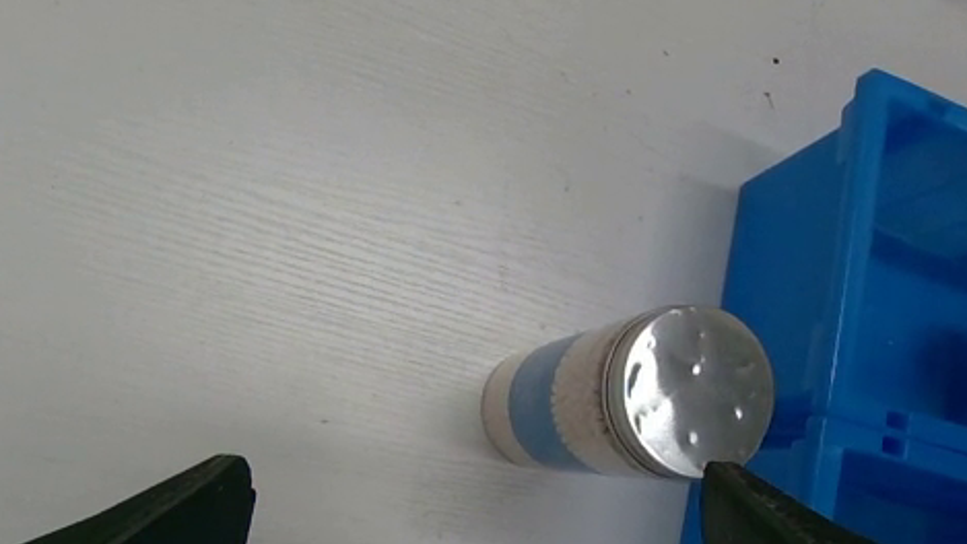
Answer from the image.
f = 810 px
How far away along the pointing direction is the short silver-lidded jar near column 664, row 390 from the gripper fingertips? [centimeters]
8.2 cm
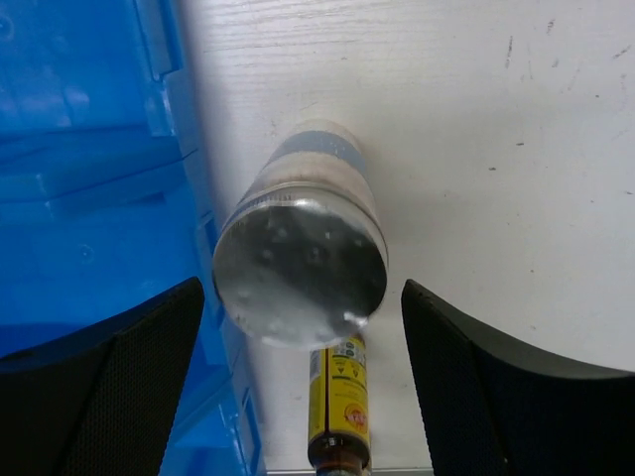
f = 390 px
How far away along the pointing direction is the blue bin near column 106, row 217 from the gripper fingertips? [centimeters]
11.0 cm
